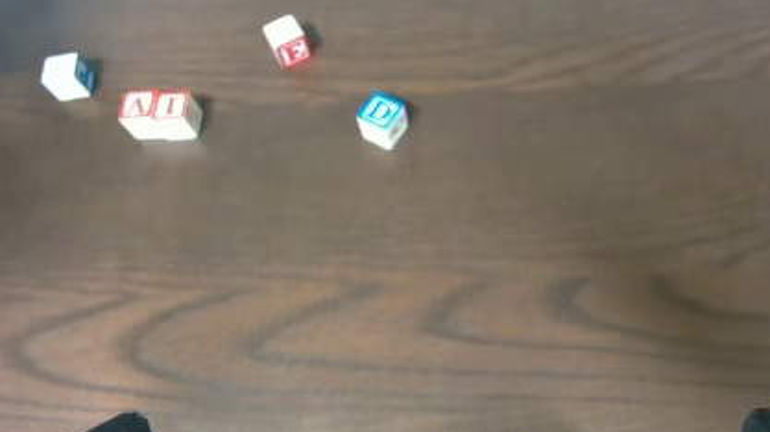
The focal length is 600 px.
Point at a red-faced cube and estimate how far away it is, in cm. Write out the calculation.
Position in the image: (281, 30)
Endpoints: (277, 19), (299, 62)
Apparent size = √((299 − 277)² + (62 − 19)²) = 48 px
Actual size ≈ 4.1 cm
Depth = focal length × actual size / apparent size = 600 × 4.1 / 48 = 51.2 cm
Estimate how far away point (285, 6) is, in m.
0.595
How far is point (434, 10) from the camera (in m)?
0.578
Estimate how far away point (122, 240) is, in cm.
49.7
